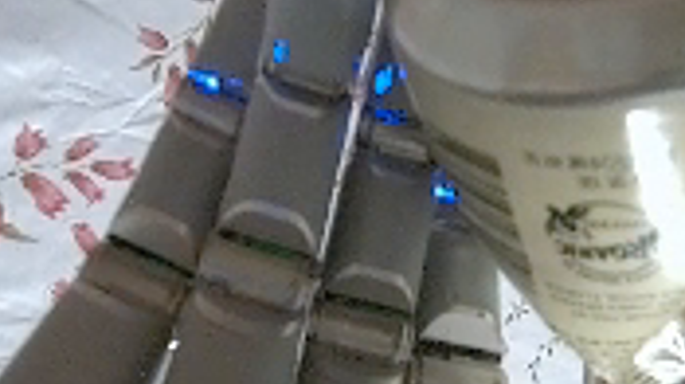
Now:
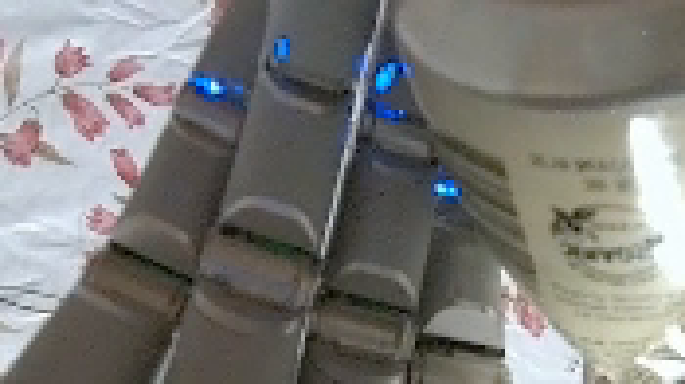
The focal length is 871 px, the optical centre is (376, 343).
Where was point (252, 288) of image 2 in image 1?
moved
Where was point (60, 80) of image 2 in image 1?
[20, 162]
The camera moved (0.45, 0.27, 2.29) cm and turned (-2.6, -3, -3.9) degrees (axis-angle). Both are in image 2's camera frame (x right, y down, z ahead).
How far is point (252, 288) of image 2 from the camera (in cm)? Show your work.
In image 1: it moved, so can't triangulate
Estimated depth: about 10.6 cm
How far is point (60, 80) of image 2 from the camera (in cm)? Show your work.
In image 1: (20, 162)
Lens distortion: small, but non-square pixels can throw off triangulation
Estimated depth: about 49.1 cm
